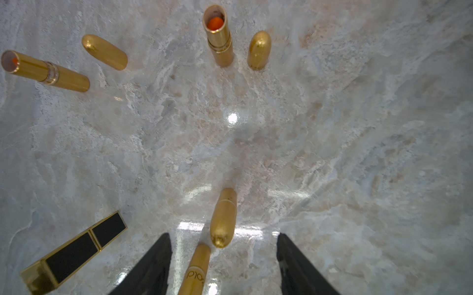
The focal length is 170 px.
If the gripper were to line up with the square black-and-gold lipstick at pixel (74, 250), would it shift left or right? Left
What's the forward offset of the square black-and-gold lipstick at pixel (74, 250) from the fingertips along the tool axis? Give it in inches. 0.9 inches
